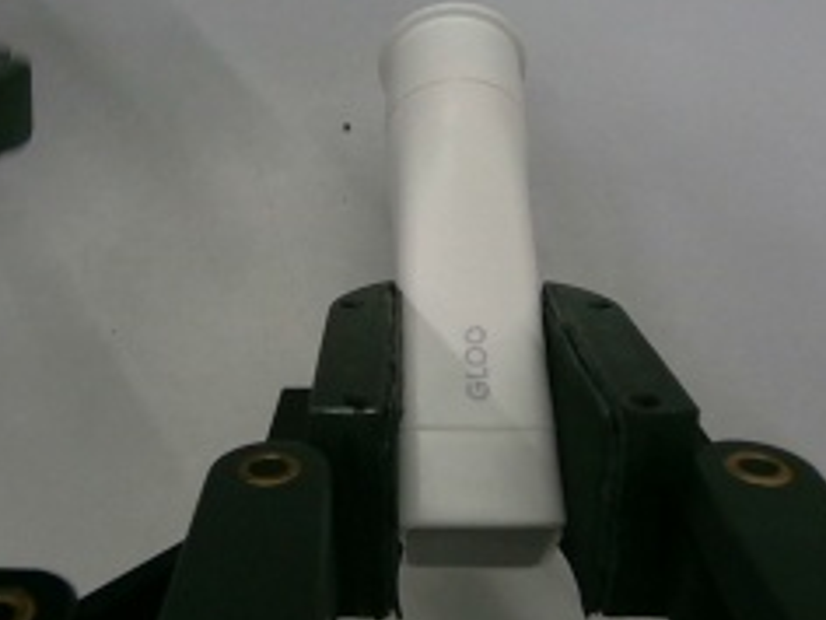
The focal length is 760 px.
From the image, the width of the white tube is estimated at 1.6 centimetres.
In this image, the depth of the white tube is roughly 7.4 centimetres.
